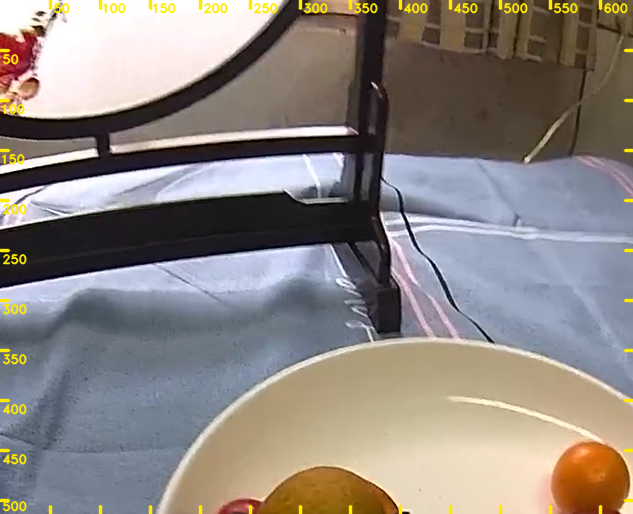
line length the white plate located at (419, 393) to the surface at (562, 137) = 1.015 meters
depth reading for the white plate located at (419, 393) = 0.277 meters
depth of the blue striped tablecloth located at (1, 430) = 0.254 meters
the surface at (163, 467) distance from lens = 0.255 meters
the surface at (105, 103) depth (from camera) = 0.324 meters
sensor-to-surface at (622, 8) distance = 1.022 meters
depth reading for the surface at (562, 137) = 1.116 meters
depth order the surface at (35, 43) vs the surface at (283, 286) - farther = the surface at (283, 286)
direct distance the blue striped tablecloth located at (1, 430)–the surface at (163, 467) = 0.091 meters
